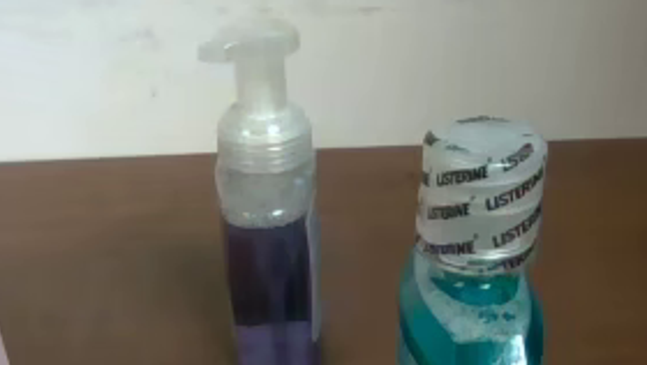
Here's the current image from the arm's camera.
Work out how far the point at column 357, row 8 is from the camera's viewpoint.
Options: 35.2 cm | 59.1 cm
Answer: 59.1 cm
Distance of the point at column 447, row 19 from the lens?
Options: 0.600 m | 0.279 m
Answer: 0.600 m
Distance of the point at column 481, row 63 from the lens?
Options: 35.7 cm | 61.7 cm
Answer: 61.7 cm
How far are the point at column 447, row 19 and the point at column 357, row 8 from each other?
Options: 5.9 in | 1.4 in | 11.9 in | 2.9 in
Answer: 2.9 in
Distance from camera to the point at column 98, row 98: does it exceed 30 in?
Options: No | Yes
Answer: No
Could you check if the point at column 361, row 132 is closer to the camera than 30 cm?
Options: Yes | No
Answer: No
